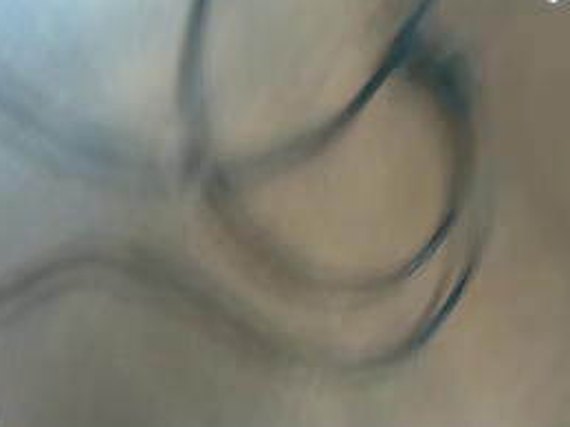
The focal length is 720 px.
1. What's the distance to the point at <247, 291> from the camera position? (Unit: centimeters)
It's 27.4 centimetres away.
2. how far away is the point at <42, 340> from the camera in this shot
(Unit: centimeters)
It's roughly 26.0 centimetres from the lens.
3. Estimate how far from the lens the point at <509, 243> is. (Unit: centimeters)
About 29.8 centimetres from the camera.
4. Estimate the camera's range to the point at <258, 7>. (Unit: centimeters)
That's 26.2 centimetres.
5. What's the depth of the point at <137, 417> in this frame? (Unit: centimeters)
About 27.1 centimetres.
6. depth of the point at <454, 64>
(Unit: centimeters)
It's 28.3 centimetres away.
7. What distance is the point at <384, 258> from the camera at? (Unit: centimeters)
The camera is 28.6 centimetres from the point at <384, 258>.
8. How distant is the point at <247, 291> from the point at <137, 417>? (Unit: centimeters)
It comes to 6.0 centimetres.
